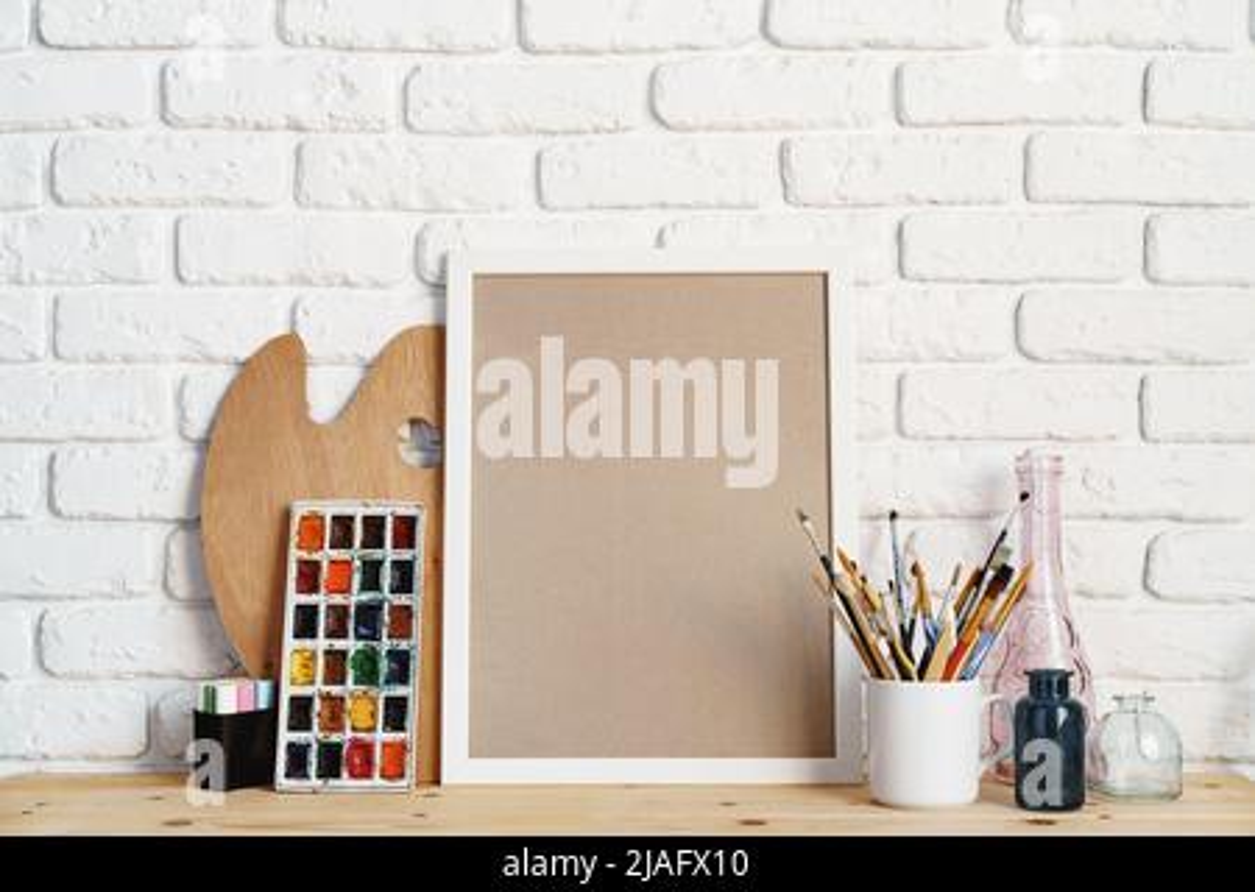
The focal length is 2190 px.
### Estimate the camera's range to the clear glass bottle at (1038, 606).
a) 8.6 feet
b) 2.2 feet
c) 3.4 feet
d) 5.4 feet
d

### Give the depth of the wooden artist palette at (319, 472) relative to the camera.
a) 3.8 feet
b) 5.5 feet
b

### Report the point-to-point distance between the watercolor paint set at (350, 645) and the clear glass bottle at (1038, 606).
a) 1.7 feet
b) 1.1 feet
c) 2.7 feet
a

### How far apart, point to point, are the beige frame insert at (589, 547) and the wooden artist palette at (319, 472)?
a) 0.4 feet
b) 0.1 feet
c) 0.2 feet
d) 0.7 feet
d

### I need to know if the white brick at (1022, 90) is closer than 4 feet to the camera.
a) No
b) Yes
a

